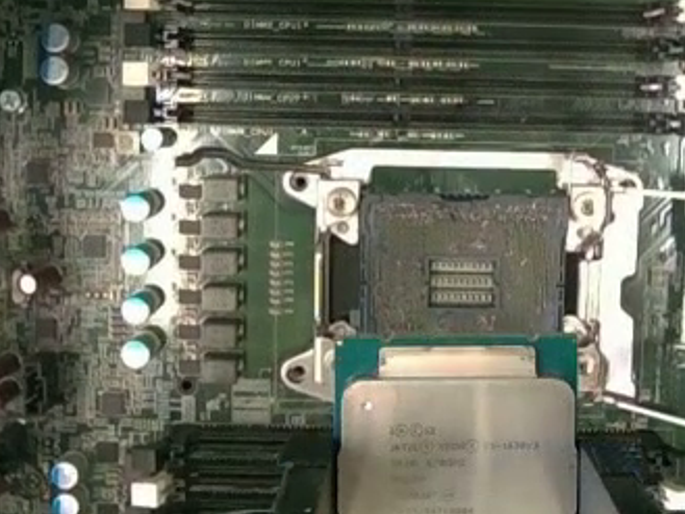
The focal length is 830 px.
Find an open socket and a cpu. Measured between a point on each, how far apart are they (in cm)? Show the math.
Open socket: at (452, 252), depth ≈ 23.5 cm
Cpu: at (457, 481), depth ≈ 14.3 cm
Difference in the image plane ≈ 2.9 cm
Depth difference = 23.5 - 14.3 = 9.2 cm
Straight-line distance = √(difference in the image plane² + depth difference²) = √(2.9² + 9.2²) = 9.6 cm
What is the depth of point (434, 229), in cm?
23.4
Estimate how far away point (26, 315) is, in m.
0.24
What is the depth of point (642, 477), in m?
0.13
